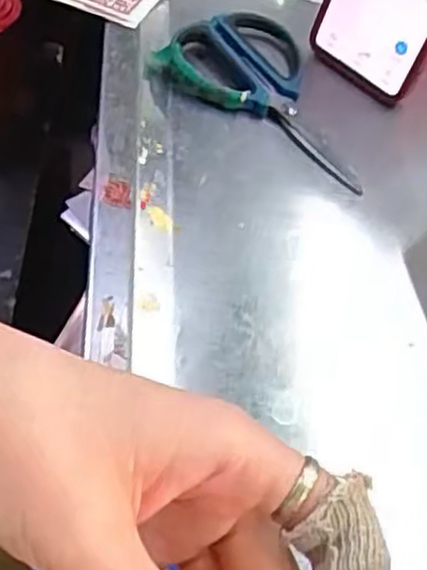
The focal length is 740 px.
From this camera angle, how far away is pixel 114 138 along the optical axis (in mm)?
441

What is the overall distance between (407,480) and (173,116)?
257 mm

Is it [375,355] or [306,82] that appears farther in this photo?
[306,82]

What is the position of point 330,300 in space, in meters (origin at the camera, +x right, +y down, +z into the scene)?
(0.061, 0.008, 0.394)

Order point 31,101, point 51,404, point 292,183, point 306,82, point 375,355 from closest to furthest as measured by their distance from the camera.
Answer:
point 51,404
point 375,355
point 292,183
point 306,82
point 31,101

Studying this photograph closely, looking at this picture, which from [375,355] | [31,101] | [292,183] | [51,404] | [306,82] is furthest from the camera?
[31,101]

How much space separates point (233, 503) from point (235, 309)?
7.12 inches

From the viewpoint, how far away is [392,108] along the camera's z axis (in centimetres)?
49.2

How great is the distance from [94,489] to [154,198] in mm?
257

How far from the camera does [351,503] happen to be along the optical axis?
21.0cm

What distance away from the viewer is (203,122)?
469 millimetres

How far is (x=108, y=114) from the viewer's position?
0.454 metres

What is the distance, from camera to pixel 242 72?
1.579 ft

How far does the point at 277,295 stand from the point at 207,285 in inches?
1.47

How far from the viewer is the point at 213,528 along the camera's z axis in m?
0.222

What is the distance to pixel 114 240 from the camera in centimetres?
39.8

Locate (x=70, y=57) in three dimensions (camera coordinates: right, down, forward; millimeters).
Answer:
(-209, -333, 1063)

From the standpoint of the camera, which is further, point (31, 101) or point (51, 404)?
point (31, 101)

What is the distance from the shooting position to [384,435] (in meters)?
0.359

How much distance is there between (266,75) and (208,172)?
0.087 metres

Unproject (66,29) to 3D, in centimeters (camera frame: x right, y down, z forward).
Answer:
(-20.6, -35.9, 101.7)

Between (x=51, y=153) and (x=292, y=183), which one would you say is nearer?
(x=292, y=183)

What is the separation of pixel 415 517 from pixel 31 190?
0.729 m
